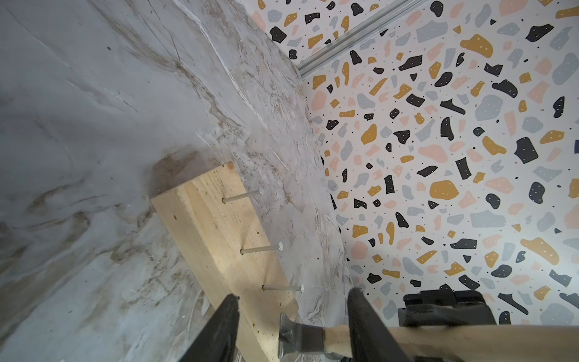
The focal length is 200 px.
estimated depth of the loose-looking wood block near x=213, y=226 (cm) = 18.4
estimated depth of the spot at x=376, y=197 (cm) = 63.7
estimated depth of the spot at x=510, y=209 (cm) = 51.1
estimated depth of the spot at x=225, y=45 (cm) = 33.1
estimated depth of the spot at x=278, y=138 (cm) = 41.5
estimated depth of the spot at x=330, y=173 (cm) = 68.9
